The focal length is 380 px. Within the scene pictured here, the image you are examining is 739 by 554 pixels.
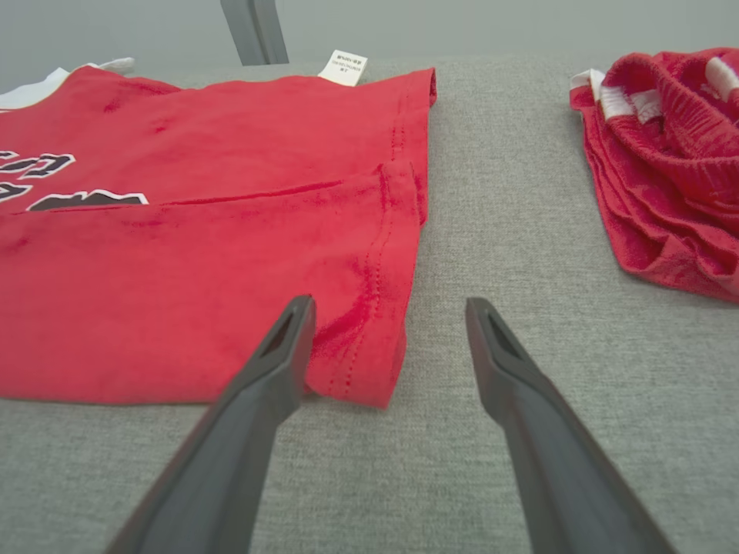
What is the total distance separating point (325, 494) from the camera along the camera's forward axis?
0.393 feet

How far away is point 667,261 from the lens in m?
0.141

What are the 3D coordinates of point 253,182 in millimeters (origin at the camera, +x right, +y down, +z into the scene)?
(-58, -47, 193)

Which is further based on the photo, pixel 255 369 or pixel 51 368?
pixel 51 368

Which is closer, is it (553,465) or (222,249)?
(553,465)

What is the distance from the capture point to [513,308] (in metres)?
0.150

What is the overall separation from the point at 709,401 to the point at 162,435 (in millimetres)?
189

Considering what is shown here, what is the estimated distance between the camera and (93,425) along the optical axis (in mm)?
137

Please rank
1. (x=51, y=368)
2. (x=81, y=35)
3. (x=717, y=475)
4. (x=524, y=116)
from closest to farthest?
(x=717, y=475) → (x=51, y=368) → (x=524, y=116) → (x=81, y=35)

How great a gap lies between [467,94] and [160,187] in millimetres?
197

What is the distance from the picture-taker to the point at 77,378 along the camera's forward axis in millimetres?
143

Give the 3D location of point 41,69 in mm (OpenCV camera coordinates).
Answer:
(-534, -339, 607)

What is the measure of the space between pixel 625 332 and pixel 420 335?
0.252 ft

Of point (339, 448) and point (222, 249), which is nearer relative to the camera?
point (339, 448)

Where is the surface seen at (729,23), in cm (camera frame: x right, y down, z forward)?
(51.7, -36.5, 51.1)

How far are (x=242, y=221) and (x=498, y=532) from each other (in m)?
0.152

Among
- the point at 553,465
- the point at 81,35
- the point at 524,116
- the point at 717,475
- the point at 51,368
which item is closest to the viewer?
the point at 553,465

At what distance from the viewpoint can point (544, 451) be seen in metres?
0.066

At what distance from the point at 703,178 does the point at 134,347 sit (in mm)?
230

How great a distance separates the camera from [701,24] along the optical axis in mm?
516

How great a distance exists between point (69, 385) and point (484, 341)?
0.497ft

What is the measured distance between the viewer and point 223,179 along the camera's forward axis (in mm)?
199

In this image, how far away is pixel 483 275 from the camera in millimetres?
160
